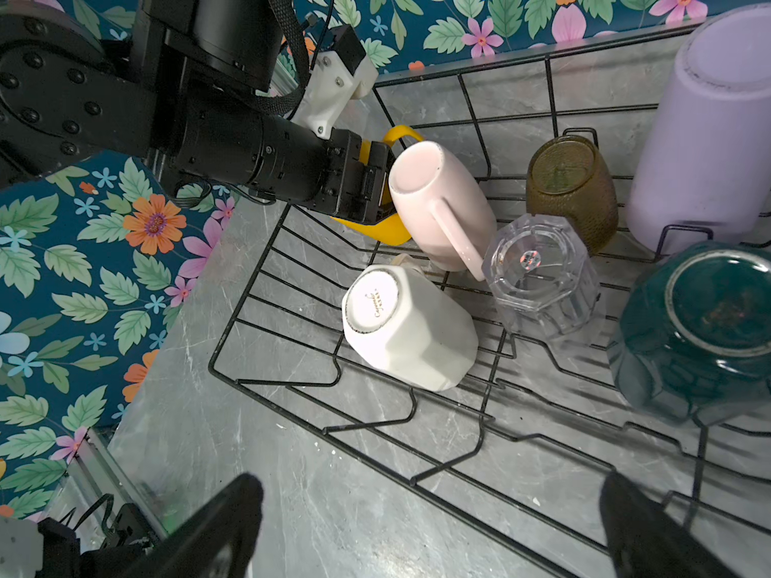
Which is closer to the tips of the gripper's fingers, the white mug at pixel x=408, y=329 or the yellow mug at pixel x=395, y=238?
the white mug
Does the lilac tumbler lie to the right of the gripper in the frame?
yep
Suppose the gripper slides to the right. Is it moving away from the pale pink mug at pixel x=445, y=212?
nope
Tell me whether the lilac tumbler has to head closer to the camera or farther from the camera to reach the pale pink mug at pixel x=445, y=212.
farther
